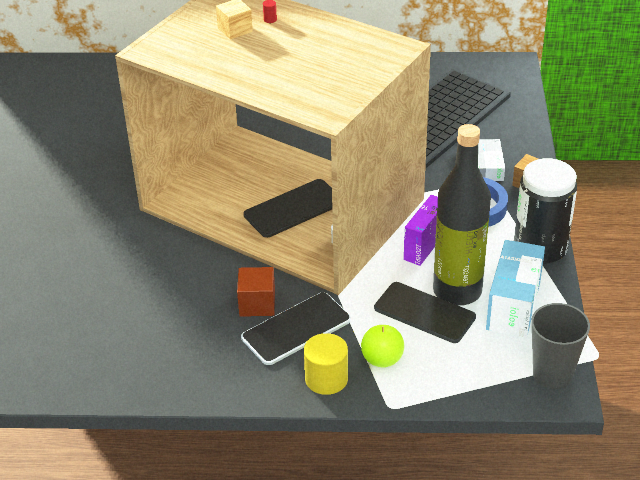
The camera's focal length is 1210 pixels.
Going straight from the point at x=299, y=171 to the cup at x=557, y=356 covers 2.0 feet.
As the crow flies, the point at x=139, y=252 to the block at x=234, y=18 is 1.3 feet.
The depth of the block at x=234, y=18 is 6.0 feet.
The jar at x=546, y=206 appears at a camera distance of 6.0 feet.
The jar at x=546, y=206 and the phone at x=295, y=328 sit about 1.4 feet from each other.
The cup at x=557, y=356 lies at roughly 5.4 feet from the camera.
